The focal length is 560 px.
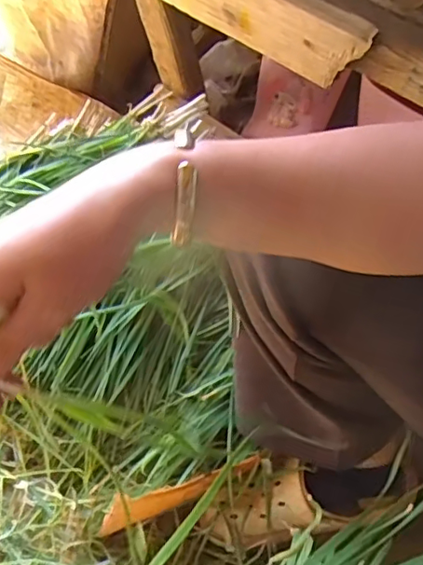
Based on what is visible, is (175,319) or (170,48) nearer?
(175,319)

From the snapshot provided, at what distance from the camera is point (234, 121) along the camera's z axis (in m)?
1.023

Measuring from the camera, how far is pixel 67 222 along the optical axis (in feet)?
0.856

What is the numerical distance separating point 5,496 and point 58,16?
0.704m

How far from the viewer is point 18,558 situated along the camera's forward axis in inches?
29.02

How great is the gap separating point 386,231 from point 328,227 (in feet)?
0.120

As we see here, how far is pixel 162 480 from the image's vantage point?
2.247ft

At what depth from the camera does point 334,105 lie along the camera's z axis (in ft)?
2.716

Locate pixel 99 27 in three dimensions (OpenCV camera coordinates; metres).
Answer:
(-0.177, -0.404, 0.880)

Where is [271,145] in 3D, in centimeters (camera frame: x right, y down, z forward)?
(3.4, -7.6, 30.8)

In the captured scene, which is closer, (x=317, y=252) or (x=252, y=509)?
(x=317, y=252)

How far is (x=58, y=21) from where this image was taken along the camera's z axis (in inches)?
34.04

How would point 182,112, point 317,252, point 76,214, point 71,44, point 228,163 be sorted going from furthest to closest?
point 71,44 > point 182,112 > point 317,252 > point 228,163 > point 76,214

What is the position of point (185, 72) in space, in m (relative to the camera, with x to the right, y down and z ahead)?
(-0.036, -0.304, 0.801)

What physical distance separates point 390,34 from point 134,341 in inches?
17.34

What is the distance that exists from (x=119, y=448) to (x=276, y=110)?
54.6 cm

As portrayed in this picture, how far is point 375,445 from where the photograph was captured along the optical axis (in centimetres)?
57.5

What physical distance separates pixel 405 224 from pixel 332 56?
278 millimetres

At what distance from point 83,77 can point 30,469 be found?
2.058 ft

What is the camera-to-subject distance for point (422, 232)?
33.0cm

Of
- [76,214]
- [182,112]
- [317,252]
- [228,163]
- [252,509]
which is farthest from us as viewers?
[182,112]

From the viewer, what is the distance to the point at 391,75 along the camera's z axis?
20.51 inches

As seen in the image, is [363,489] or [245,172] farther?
[363,489]
